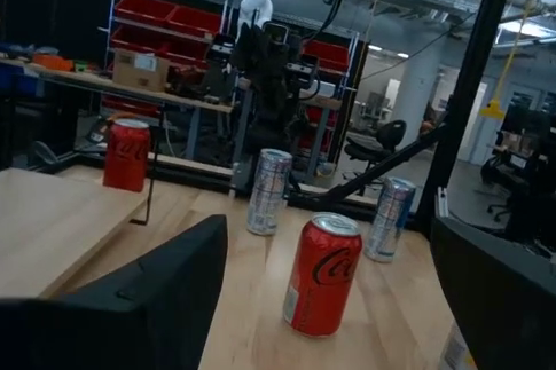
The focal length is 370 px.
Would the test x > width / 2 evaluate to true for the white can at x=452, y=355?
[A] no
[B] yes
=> [B] yes
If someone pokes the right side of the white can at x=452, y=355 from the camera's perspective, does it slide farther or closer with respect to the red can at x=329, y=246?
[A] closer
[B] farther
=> [A] closer
